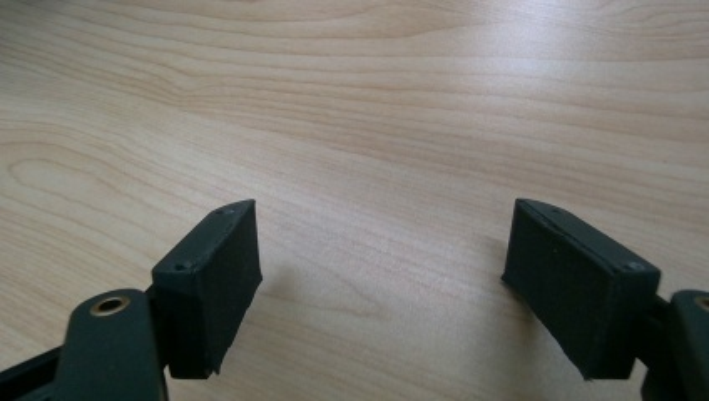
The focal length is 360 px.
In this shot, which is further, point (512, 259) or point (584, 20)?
point (584, 20)

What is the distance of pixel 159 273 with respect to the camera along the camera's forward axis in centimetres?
6.1

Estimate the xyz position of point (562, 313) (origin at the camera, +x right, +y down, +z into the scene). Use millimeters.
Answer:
(41, 22, 71)

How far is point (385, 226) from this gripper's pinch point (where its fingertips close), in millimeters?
3

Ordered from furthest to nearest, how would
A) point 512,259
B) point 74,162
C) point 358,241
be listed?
point 74,162, point 358,241, point 512,259

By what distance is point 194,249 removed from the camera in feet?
0.22

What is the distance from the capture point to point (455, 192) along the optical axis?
118mm

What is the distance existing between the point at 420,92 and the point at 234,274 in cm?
10.0

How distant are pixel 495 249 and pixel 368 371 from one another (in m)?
0.05

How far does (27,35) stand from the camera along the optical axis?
0.599 ft

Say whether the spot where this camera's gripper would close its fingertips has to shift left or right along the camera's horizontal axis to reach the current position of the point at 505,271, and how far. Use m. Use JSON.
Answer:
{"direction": "right", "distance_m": 0.035}

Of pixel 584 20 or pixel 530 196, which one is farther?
pixel 584 20

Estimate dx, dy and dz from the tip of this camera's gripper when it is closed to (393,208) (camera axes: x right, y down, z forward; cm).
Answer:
(0.4, -0.4, 0.5)

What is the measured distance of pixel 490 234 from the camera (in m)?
0.11

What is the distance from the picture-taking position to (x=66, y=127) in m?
0.15

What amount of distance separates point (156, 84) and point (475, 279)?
15.0 centimetres

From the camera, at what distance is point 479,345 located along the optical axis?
0.316 feet

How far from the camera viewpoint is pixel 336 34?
161mm

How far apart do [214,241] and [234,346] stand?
0.05 metres

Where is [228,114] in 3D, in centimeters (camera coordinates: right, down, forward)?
(-5.0, -3.4, 14.4)

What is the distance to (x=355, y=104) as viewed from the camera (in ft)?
0.46

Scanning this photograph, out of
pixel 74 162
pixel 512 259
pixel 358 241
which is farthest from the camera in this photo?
pixel 74 162

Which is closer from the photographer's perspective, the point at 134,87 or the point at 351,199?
the point at 351,199

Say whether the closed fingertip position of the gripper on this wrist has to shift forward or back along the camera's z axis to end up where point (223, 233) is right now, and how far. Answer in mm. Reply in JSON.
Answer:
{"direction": "back", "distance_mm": 38}

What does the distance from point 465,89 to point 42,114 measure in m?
0.18

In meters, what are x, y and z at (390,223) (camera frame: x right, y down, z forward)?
(0.012, 0.007, 0.116)
